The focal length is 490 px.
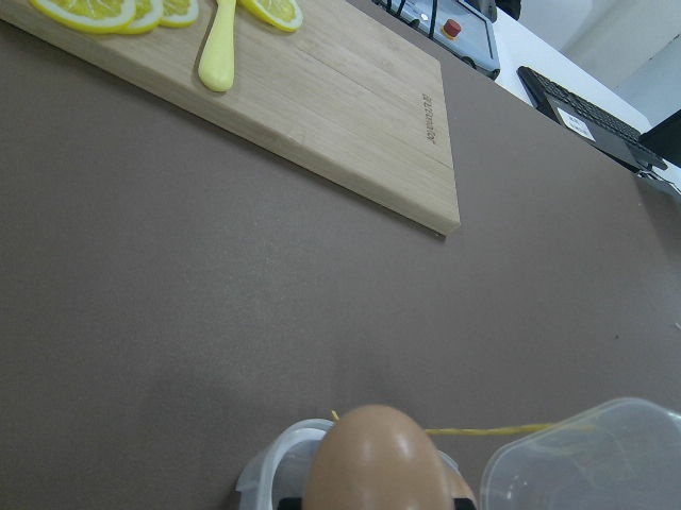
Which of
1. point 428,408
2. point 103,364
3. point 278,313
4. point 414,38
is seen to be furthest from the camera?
point 414,38

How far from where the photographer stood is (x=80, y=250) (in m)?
0.228

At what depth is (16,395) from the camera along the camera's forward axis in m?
0.185

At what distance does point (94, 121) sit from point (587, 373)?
1.290 feet

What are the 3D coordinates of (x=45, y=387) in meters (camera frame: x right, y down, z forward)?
(-0.115, 0.050, 0.191)

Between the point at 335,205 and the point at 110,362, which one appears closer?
the point at 110,362

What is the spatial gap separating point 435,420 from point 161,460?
0.155 metres

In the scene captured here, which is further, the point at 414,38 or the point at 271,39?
the point at 414,38

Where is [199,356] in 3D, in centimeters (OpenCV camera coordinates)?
(-6.6, 4.6, 23.1)

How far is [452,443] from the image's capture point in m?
0.284

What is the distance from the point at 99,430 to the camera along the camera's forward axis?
193 mm

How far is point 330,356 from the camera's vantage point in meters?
0.271

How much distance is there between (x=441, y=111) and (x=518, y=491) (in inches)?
13.73

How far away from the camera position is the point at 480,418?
1.007ft

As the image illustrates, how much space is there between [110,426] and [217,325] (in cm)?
6.6

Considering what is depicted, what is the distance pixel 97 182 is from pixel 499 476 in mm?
239

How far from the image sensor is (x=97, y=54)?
0.929 ft

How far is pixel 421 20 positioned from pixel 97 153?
27.96 inches

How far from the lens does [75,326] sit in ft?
0.685

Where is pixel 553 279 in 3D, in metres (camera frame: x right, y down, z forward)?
(0.192, 0.020, 0.446)

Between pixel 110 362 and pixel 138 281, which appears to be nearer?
pixel 110 362

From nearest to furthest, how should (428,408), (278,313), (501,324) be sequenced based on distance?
(278,313) < (428,408) < (501,324)

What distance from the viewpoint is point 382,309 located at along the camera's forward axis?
1.022ft
